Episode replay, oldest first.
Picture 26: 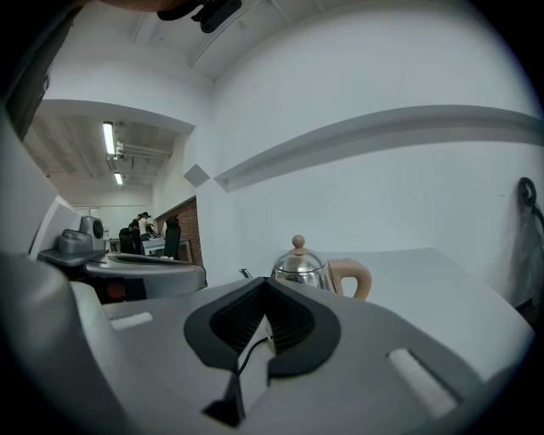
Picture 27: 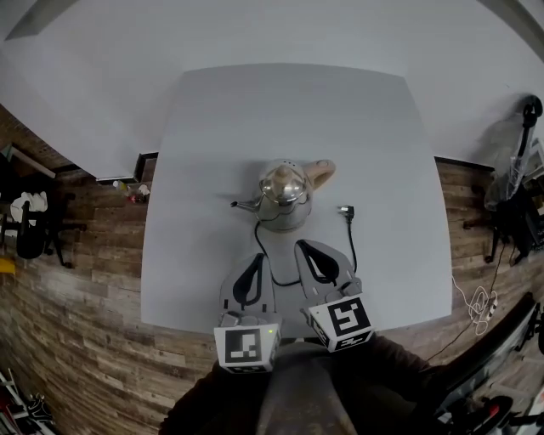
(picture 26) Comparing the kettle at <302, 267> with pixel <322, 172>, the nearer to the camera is the kettle at <302, 267>.
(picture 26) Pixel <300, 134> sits sixty-six centimetres from the camera.
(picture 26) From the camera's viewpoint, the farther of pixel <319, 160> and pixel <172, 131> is pixel <172, 131>.
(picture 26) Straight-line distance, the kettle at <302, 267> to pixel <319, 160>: seventy-seven centimetres.
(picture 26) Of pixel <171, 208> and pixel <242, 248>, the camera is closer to pixel <242, 248>.
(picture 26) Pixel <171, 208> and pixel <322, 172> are two hundred ninety-nine centimetres apart.
